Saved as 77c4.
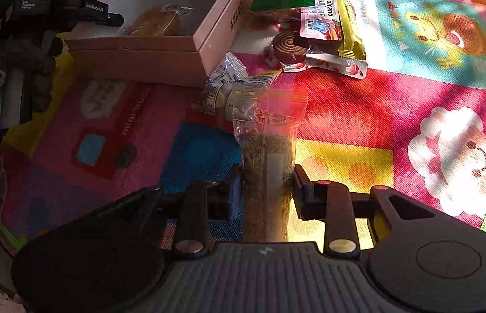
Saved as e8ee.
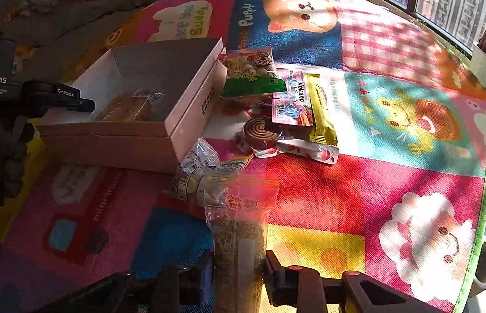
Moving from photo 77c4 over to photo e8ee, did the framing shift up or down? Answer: up
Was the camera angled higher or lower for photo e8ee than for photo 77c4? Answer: higher
